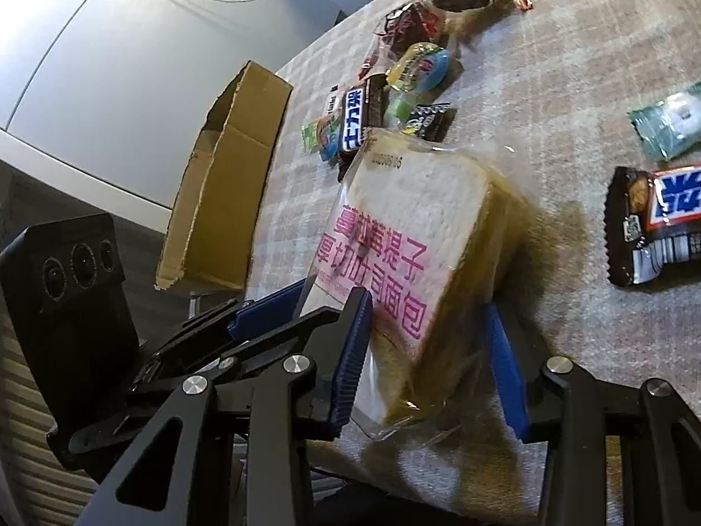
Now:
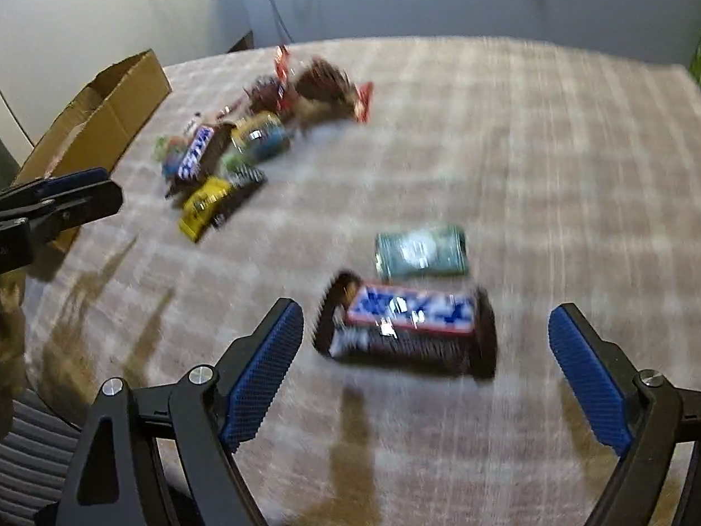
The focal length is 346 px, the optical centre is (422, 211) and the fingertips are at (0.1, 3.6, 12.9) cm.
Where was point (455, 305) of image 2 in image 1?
out of view
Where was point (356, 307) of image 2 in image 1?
[659, 206]
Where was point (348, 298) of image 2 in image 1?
[637, 201]
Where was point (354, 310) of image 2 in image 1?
[657, 212]
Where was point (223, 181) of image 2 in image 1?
[401, 132]
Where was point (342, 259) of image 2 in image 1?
[599, 158]
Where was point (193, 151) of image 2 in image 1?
[349, 119]
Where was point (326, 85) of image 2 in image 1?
out of view
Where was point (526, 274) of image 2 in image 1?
out of view
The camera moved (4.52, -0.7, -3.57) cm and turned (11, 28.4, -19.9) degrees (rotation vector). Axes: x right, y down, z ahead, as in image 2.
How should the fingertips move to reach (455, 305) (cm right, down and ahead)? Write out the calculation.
Match in image 1: out of view, so can't triangulate
Depth by eye ≈ 13.8 cm
Right of the camera = (x - centre x) × depth / focal length = (455 - 422) × 13.8 / 346 = 1.3 cm
Down from the camera = (y - centre y) × depth / focal length = (305 - 211) × 13.8 / 346 = 3.7 cm
From the fingertips = (right, down, depth) - fingertips = (1.3, 3.7, 13.8) - (0.1, 3.6, 12.9) = (1.2, 0.1, 0.9) cm
Between the fingers? maybe
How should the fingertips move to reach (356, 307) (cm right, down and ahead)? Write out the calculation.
Match in image 1: (659, 206)
Lens distortion: too large to triangulate
Depth by eye ≈ 14.3 cm
Right of the camera ≈ -2.9 cm
Down from the camera ≈ 4.1 cm
From the fingertips = (right, down, depth) - fingertips = (-2.9, 4.1, 14.3) - (0.1, 3.6, 12.9) = (-3.0, 0.5, 1.4) cm
Between the fingers? maybe
